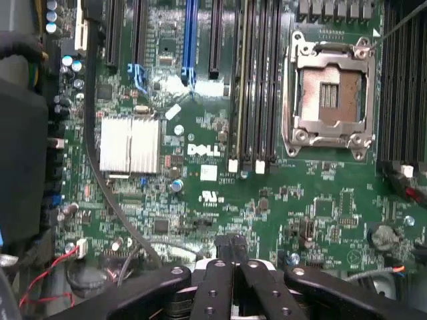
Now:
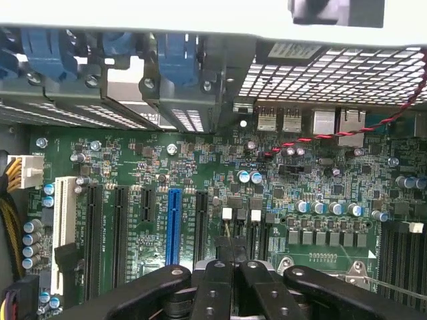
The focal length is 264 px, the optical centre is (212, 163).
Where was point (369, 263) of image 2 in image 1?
[374, 40]
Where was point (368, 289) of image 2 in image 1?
[374, 62]
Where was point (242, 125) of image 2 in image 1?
out of view
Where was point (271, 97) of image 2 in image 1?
out of view
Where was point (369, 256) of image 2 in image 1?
[374, 33]
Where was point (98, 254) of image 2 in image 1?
[119, 25]
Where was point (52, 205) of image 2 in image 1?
out of view
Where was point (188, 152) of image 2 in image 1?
out of view
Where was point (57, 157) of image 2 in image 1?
out of view
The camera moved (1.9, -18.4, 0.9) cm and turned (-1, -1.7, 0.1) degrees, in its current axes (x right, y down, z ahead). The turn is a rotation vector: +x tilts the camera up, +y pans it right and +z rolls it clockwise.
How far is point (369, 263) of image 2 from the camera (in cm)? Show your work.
Same point in image 1: (374, 40)
Lens distortion: small
Without the rotation = (374, 40) rotated by (1, 1.7, -0.1) degrees = (386, 32)
Parallax in y = 32 - 263 = -231 px
Pixels from centre = 32 - 163 = -131 px
Depth = (focal length × move down - pixels from centre × move ahead) / parallax = (264 × (-18.4) - (-131) × 0.9) / (-231) = (-4857.6 - (-117.9)) / (-231) = -4739.7 / (-231) = 20.5 cm
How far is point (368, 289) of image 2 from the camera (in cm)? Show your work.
Same point in image 1: (374, 62)
Lens distortion: small
Without the rotation = (374, 62) rotated by (1, 1.7, -0.1) degrees = (386, 54)
Parallax in y = 54 - 289 = -235 px
Pixels from centre = 54 - 163 = -109 px
Depth = (focal length × move down - pixels from centre × move ahead) / parallax = (264 × (-18.4) - (-109) × 0.9) / (-235) = (-4857.6 - (-98.1)) / (-235) = -4759.5 / (-235) = 20.3 cm
